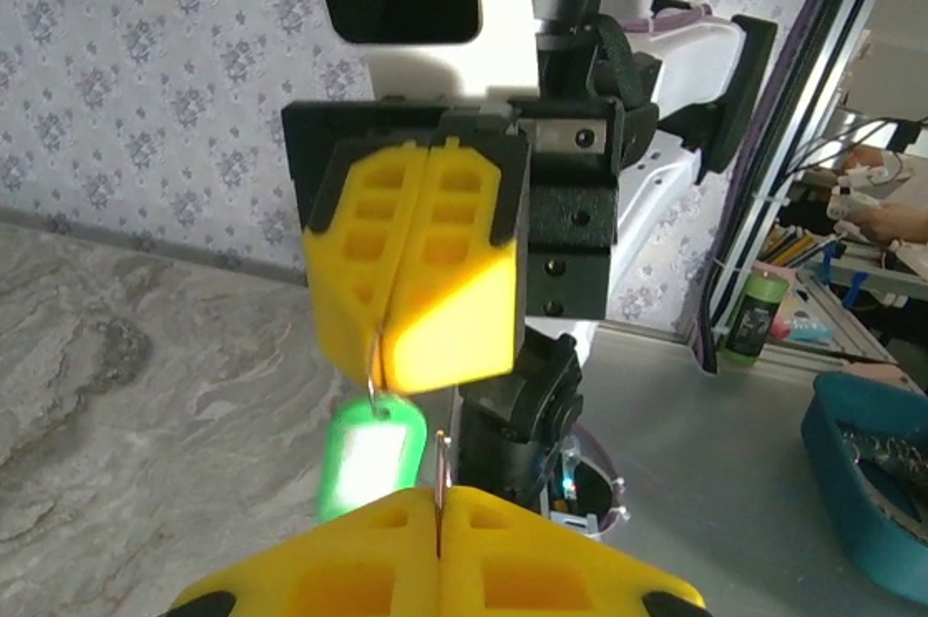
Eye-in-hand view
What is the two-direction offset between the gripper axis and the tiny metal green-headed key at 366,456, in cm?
To line the gripper up with the tiny metal green-headed key at 366,456 in its own frame, it should move 1.4 cm to the left and 2.0 cm down.

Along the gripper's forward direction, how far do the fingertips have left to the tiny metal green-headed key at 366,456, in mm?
The tiny metal green-headed key at 366,456 is 39 mm ahead.

